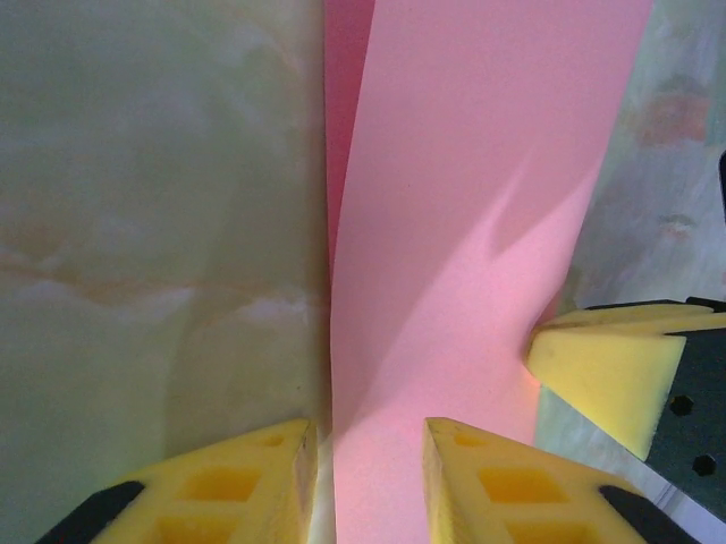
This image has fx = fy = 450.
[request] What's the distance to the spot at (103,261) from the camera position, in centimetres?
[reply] 6.0 centimetres
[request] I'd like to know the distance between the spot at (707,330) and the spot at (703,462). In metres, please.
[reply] 0.036 metres
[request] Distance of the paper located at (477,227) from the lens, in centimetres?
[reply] 11.5 centimetres
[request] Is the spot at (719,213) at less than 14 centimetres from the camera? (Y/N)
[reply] N
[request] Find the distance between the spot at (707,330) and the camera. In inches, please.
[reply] 4.8 inches
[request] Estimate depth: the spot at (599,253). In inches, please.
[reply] 6.8 inches
